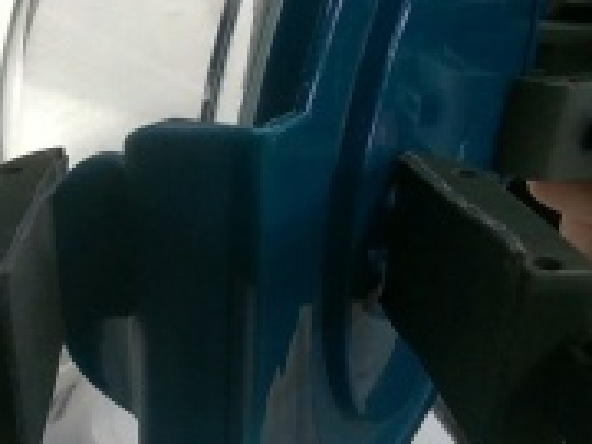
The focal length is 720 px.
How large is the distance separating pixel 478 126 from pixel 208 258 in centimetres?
9.3

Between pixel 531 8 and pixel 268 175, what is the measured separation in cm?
11.6

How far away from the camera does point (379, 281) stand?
12.1 cm

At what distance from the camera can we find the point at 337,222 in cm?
10.4

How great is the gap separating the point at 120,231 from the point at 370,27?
0.146 feet

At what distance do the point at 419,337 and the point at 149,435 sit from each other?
0.042 m

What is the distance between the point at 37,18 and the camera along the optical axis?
0.137 m

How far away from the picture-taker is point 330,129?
9.8 centimetres

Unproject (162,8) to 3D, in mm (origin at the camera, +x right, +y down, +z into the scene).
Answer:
(-21, -34, 110)

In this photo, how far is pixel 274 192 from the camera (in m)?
0.091

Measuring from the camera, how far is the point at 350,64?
0.098 meters

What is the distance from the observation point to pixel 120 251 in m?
0.101

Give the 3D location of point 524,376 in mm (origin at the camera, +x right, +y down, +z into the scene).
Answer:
(26, 18, 87)

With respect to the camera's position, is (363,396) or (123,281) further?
(363,396)

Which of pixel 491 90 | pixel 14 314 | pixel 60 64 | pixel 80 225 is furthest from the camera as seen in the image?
pixel 491 90

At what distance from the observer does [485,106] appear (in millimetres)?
168

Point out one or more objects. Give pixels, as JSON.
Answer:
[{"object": "clear bowl", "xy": [146, 11]}]

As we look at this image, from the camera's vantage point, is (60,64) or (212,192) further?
(60,64)
